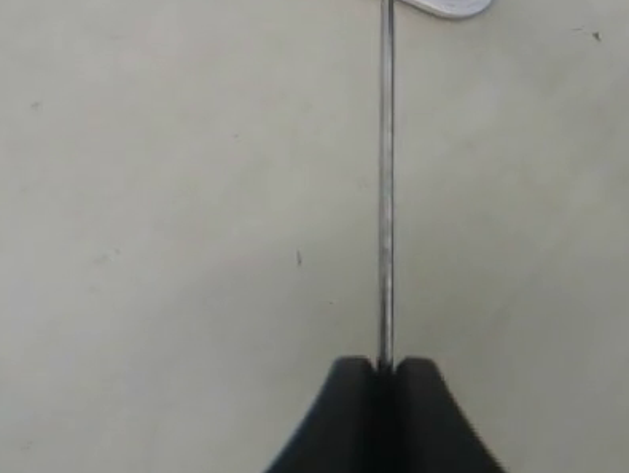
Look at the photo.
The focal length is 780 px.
Q1. How much farther from the camera is point x=303, y=209 than point x=70, y=223?
(A) 1.4 in
(B) 0.7 in
(C) 2.9 in
A1. A

Q2. Quick check: how far is point x=70, y=223 from point x=408, y=206?
(A) 21.4 in
(B) 9.9 in
(C) 4.5 in
(D) 46.4 in
A2. C

Q3. Check: point x=274, y=312 nearer than 4 in to camera?
(A) No
(B) Yes
A3. A

Q4. Find the depth of point x=174, y=163.
(A) 5.7 in
(B) 9.4 in
(C) 15.7 in
(D) 3.4 in
A4. B

